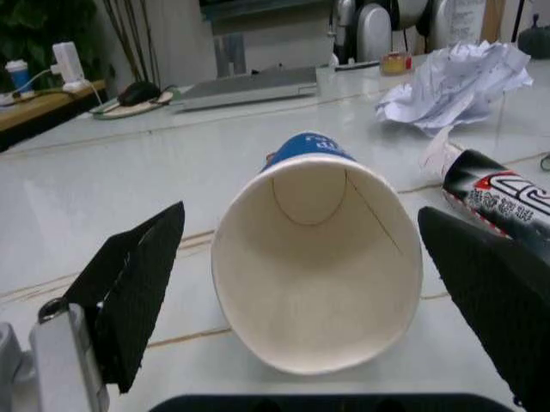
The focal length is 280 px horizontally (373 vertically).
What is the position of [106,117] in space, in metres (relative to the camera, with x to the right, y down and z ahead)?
(-0.382, -0.157, 0.638)

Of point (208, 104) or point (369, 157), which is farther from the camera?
point (208, 104)

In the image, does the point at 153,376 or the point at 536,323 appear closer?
the point at 536,323

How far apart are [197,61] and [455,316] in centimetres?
251.8

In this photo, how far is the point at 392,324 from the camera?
0.414ft

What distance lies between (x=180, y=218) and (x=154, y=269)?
0.026 metres

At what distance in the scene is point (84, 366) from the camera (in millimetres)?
59

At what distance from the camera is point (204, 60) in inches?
92.17

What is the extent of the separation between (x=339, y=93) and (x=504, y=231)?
39.3 cm

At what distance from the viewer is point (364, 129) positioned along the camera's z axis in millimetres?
376

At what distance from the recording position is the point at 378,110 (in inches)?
13.68

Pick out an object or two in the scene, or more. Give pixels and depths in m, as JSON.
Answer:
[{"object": "black wrapper", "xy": [503, 202], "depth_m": 0.177}, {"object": "blue paper cup", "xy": [318, 257], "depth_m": 0.170}]

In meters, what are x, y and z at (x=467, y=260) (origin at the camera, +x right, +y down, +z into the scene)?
(0.065, 0.013, 0.091)

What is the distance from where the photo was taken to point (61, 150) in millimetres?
497

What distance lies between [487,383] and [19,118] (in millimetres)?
1427

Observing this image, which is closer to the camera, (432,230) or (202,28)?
(432,230)

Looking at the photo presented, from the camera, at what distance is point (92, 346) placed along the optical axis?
69 millimetres

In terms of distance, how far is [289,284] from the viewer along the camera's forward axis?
0.527ft
